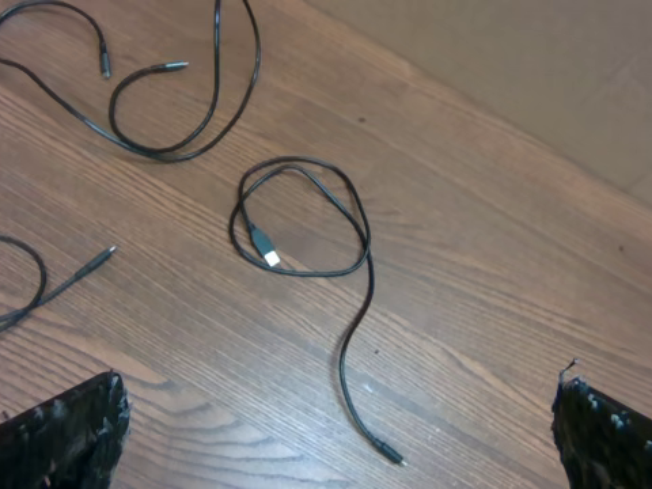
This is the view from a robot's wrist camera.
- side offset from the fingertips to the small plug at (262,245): 0.087 m left
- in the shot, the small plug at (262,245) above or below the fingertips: above
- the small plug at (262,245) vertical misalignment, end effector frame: 0.128 m down
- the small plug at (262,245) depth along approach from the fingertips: 0.338 m
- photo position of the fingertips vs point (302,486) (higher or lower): higher
